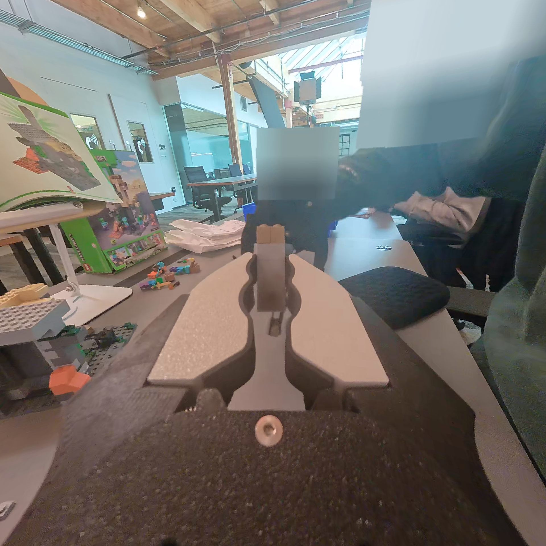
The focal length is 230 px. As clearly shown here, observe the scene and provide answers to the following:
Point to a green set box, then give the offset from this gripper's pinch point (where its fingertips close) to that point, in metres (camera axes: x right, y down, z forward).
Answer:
[118,218], offset (-0.370, -0.121, 0.407)

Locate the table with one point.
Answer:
(384, 266)

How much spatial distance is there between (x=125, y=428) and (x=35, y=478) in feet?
0.759

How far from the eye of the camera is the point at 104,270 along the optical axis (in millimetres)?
540

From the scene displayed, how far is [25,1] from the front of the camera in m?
3.159

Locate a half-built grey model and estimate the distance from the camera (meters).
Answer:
(38, 339), 0.215 meters

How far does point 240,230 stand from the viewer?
715 millimetres

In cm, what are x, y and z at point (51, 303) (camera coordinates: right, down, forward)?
(-22.3, 3.0, 23.1)

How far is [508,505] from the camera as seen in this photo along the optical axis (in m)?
0.146

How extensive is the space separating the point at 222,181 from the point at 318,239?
11.117 ft

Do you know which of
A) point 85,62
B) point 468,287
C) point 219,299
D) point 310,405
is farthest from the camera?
point 85,62

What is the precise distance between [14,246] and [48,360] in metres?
1.887

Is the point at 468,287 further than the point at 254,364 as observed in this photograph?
Yes

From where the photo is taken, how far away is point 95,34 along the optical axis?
3.987 meters

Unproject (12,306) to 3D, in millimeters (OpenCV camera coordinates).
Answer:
(-258, 33, 227)

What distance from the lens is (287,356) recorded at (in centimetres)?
7.3

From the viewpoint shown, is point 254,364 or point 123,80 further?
point 123,80

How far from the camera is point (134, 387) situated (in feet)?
0.197

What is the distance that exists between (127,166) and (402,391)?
71.9 cm

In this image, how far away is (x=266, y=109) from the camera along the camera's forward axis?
1050 mm
